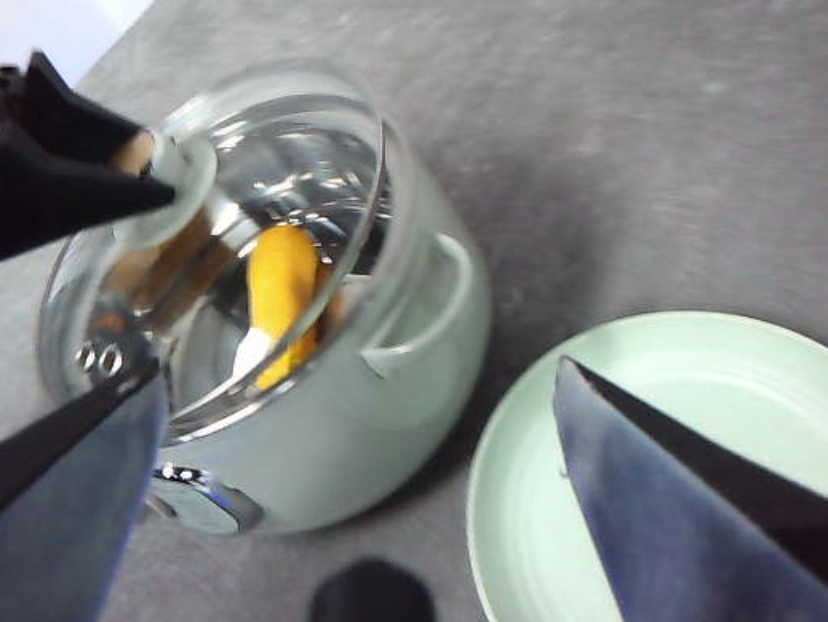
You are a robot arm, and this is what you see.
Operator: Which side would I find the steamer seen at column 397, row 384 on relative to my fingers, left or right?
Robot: right
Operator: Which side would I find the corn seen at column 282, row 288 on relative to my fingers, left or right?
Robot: left
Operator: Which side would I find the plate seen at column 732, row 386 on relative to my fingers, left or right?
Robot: right
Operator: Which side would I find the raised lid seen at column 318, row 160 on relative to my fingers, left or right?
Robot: left
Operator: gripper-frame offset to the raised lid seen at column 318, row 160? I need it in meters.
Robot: left by 0.027m, down by 0.055m, forward by 0.352m
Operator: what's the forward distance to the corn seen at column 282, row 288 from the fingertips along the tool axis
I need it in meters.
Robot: 0.285m
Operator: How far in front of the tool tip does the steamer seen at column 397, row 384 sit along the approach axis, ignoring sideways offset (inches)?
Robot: 7.3in
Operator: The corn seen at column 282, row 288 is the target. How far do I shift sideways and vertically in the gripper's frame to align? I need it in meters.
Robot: left by 0.048m, down by 0.118m
